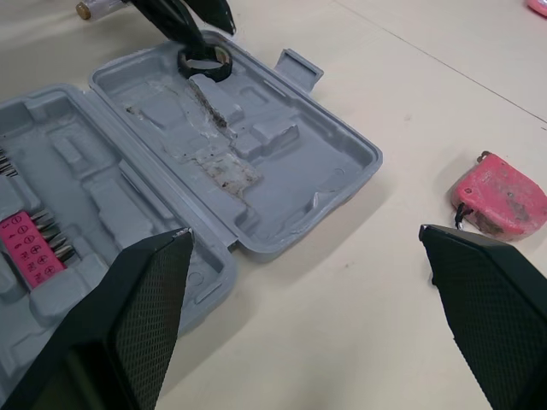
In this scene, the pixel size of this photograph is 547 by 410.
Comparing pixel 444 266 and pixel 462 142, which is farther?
pixel 462 142

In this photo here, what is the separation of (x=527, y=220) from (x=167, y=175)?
9.36 inches

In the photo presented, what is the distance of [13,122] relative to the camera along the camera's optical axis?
0.223 meters

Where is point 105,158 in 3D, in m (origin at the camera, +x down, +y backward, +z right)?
(-0.032, -0.216, -0.112)

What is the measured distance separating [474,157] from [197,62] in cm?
24.3

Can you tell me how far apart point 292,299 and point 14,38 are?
333 millimetres

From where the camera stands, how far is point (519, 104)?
0.321m

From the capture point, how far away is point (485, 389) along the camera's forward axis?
0.238 feet

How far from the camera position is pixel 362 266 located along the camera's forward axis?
0.655 feet

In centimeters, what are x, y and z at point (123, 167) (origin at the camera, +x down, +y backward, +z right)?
(-2.5, -20.6, -9.5)

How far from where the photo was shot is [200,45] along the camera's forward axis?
0.270 metres

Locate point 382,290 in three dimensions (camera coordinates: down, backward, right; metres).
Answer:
(0.048, -0.193, 0.061)

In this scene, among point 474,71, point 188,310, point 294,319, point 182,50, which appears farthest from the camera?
point 474,71

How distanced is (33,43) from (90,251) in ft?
0.766

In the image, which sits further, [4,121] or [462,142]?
[462,142]

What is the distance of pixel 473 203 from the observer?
225mm

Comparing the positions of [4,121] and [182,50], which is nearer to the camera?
[4,121]

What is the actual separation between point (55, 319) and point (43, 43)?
263 mm

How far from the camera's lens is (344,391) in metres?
0.164

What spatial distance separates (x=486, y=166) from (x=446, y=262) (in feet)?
0.642

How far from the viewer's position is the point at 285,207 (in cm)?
20.9

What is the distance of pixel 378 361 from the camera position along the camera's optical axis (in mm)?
173

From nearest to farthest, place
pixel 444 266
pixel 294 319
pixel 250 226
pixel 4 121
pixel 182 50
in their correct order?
pixel 444 266, pixel 294 319, pixel 250 226, pixel 4 121, pixel 182 50
